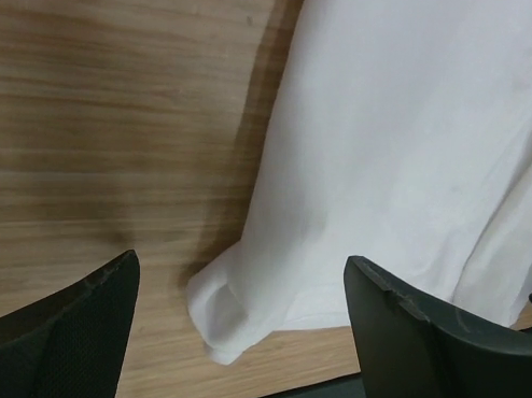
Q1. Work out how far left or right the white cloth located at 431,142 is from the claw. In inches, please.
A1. right 3.3in

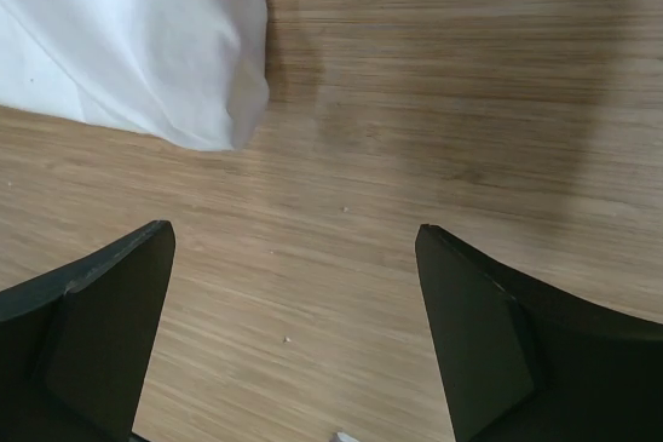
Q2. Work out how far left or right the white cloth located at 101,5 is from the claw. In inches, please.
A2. left 2.7in

